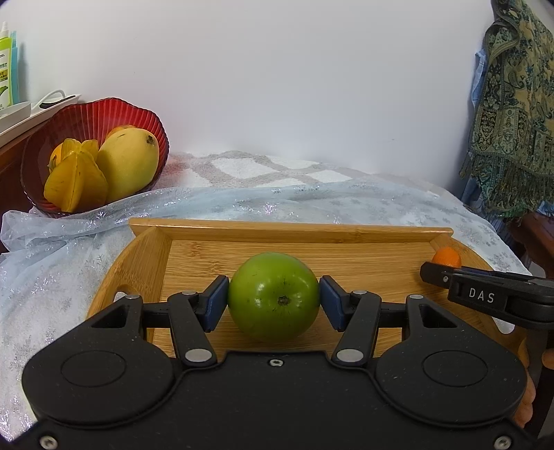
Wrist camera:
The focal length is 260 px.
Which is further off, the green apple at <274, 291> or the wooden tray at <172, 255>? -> wooden tray
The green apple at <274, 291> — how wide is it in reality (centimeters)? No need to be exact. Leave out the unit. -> 5
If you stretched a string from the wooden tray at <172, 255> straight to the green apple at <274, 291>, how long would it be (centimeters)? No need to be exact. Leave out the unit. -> 13
